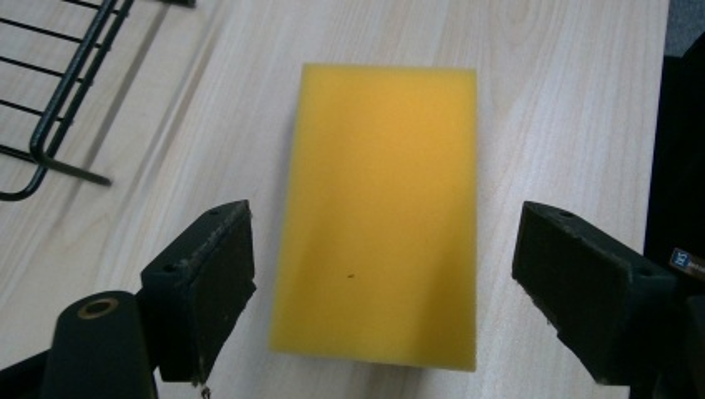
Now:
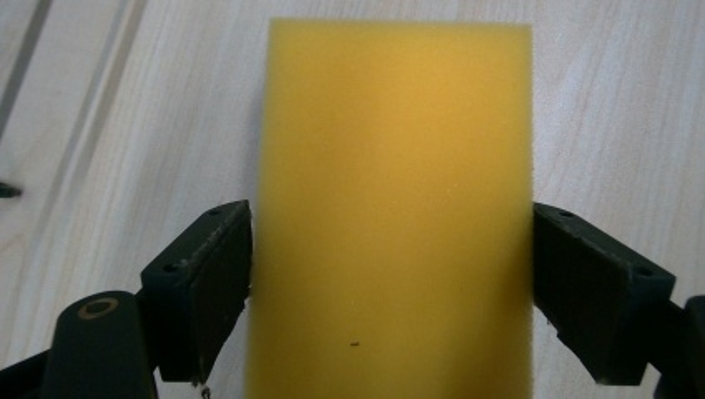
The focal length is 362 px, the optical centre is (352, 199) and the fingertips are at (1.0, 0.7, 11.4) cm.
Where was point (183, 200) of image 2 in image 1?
[228, 191]
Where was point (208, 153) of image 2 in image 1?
[248, 158]
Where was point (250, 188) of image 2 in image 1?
[279, 185]
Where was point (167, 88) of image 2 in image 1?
[221, 113]
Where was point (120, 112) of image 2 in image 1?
[186, 128]
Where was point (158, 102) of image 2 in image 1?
[214, 122]
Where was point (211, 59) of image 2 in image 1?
[255, 92]
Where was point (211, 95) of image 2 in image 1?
[253, 117]
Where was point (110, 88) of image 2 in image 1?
[181, 112]
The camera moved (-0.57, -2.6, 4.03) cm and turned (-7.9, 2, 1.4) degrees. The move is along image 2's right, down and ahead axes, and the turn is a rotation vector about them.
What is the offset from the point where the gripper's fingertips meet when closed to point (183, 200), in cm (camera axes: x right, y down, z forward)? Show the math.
Same point in image 1: (228, 191)
Lens distortion: small
Corrected for the turn = (228, 191) rotated by (7.9, -2, -1.4) degrees = (211, 143)
Parallax in y = 143 − 200 = -57 px
Pixels from centre = 143 − 199 = -56 px
Depth = (focal length × move down − pixels from centre × move ahead) / parallax = (362 × (-2.6) − (-56) × 4.03) / (-57) = (-941.2 − (-225.68)) / (-57) = -715.52 / (-57) = 12.6 cm
Right of the camera = (x − centre x) × depth / focal length = (183 − 352) × 12.6 / 362 = -5.9 cm
Down from the camera = (y − centre y) × depth / focal length = (200 − 199) × 12.6 / 362 = 0.0 cm
Offset = (right, down, depth) − fingertips = (-5.9, 0.0, 12.6) − (1.0, 0.7, 11.4) = (-6.9, -0.7, 1.2) cm
Would closing now pinch that exact spot? no
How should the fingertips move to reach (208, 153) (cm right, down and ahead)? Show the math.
Same point in image 1: (248, 158)
Lens distortion: small
Corrected for the turn = (248, 158) rotated by (7.9, -2, -1.4) degrees = (230, 108)
Parallax in y = 108 − 153 = -45 px
Pixels from centre = 108 − 199 = -91 px
Depth = (focal length × move down − pixels from centre × move ahead) / parallax = (362 × (-2.6) − (-91) × 4.03) / (-45) = (-941.2 − (-366.73)) / (-45) = -574.47 / (-45) = 12.8 cm
Right of the camera = (x − centre x) × depth / focal length = (208 − 352) × 12.8 / 362 = -5.1 cm
Down from the camera = (y − centre y) × depth / focal length = (153 − 199) × 12.8 / 362 = -1.6 cm
Offset = (right, down, depth) − fingertips = (-5.1, -1.6, 12.8) − (1.0, 0.7, 11.4) = (-6.1, -2.3, 1.4) cm
Would closing now pinch that exact spot? no
